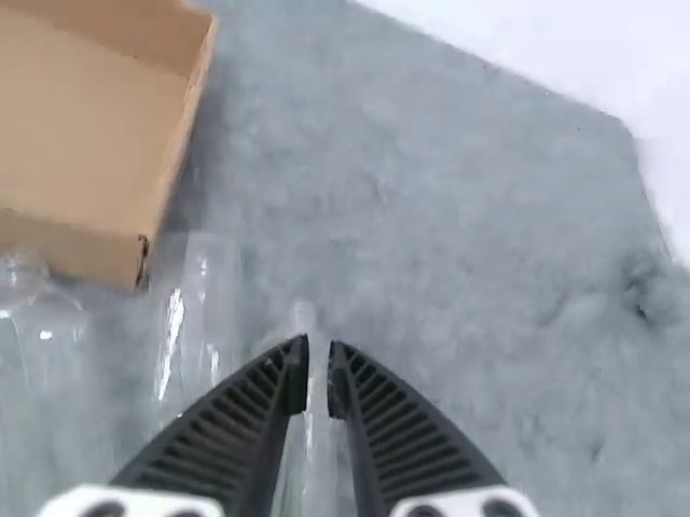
Question: Judging from the image, how far is the spot at (388, 388) from the spot at (306, 323) (cm)?
Answer: Roughly 16.0 cm

Question: Which of these is closer to the viewer: the spot at (388, 388) or the spot at (505, 288)?
Answer: The spot at (388, 388)

Question: which of the spot at (81, 434) and the spot at (306, 323) does the camera see from farther away
Answer: The spot at (306, 323)

Question: hey which is further back, the spot at (382, 343) or the spot at (112, 345)
Answer: The spot at (382, 343)

Question: Compute the depth of the spot at (181, 303) in camera coordinates. (Unit: cm)
Answer: Roughly 24.3 cm

Question: dist the spot at (505, 288) to the spot at (112, 345) (cm)?
Answer: Roughly 24.3 cm

